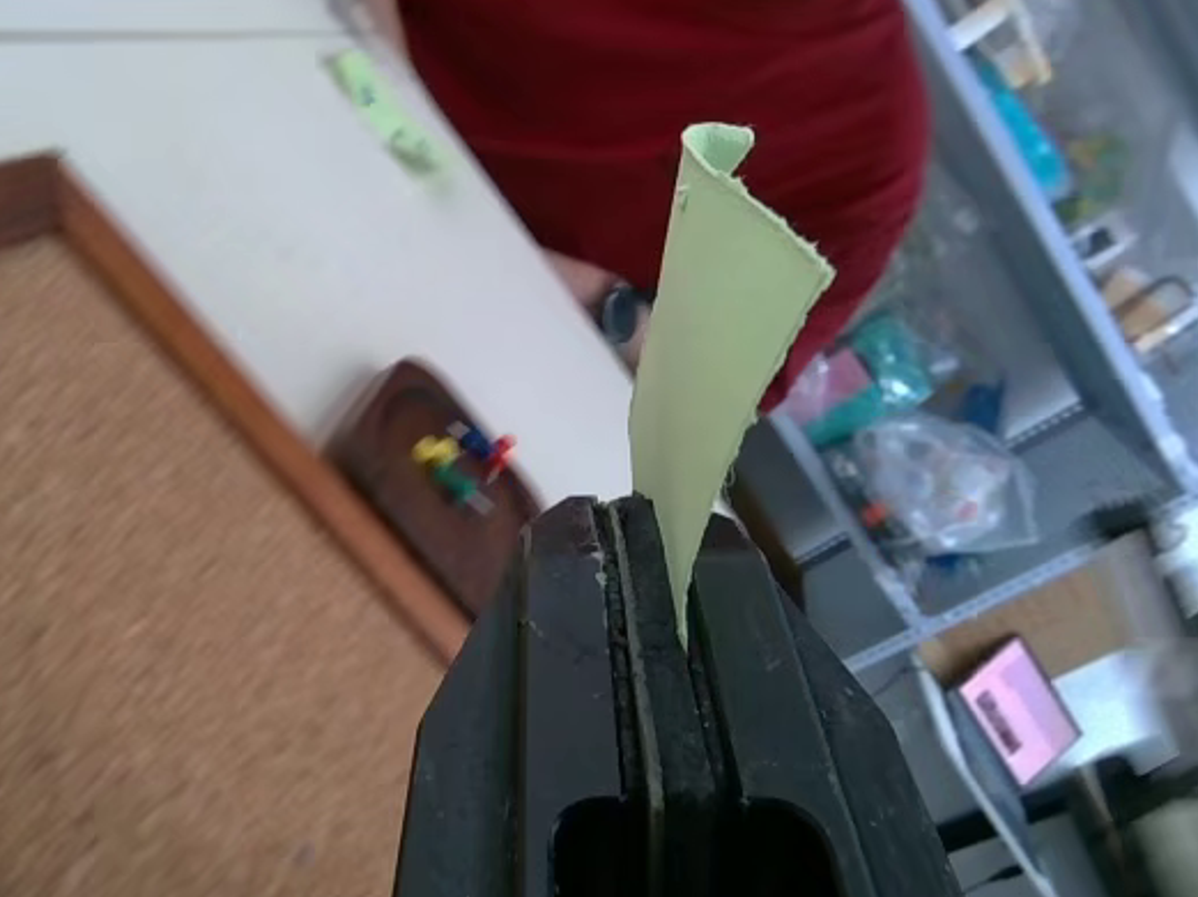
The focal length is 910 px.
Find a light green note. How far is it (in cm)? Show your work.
Pixel: (743, 281)
Opposite edges: (678, 617), (758, 206)
Apparent size = √((758 − 678)² + (617 − 206)²) = 419 px
Real size ≈ 3.3 cm
Depth = focal length × real size ÷ apparent size = 910 × 3.3 ÷ 419 = 7.2 cm
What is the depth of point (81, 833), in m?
0.137
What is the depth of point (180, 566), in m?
0.181
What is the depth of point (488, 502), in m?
0.304
